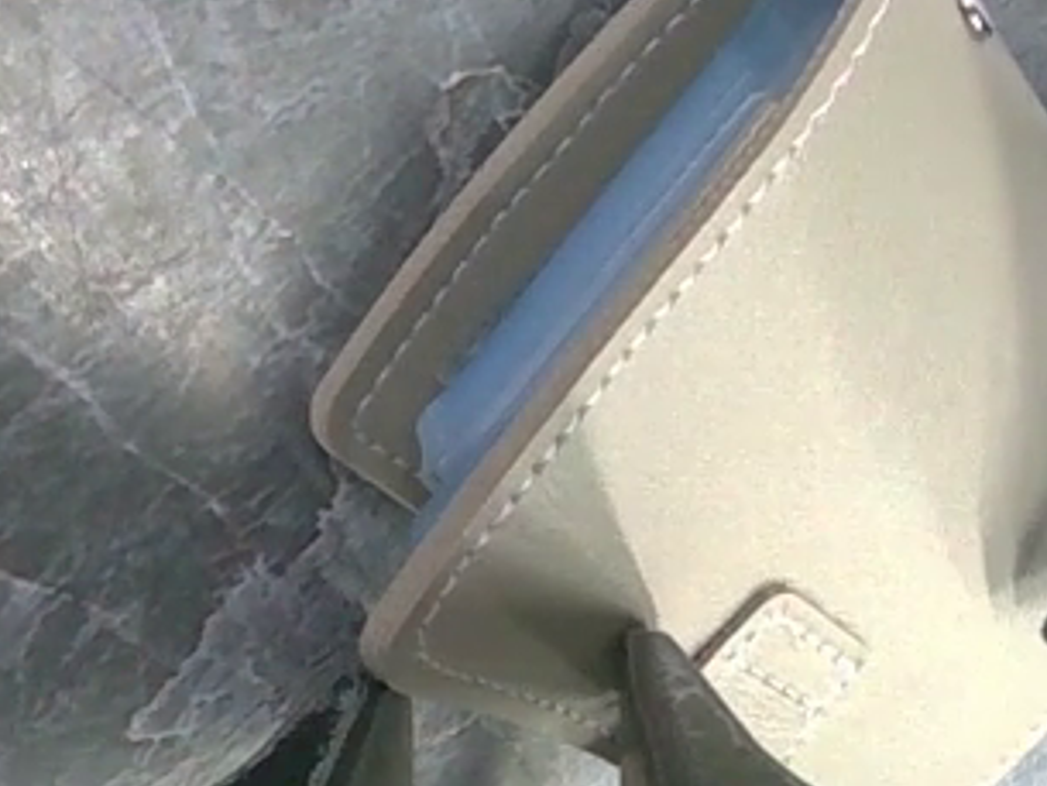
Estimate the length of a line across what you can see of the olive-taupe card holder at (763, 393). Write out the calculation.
Real span ≈ 7.7 cm
Edges: (530, 725), (1044, 117)
Span in pixels = √((1044 − 530)² + (725 − 117)²) = 796 px
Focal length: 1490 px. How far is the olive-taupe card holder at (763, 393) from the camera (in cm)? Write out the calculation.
Distance = focal length × real span / span in pixels = 1490 × 7.7 / 796 = 14.4 cm
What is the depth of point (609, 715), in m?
0.15
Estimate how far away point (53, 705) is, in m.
0.13
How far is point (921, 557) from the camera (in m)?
0.16
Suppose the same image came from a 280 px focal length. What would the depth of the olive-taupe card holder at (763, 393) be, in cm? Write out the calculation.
Distance = focal length × real span / span in pixels = 280 × 7.7 / 796 = 2.7 cm
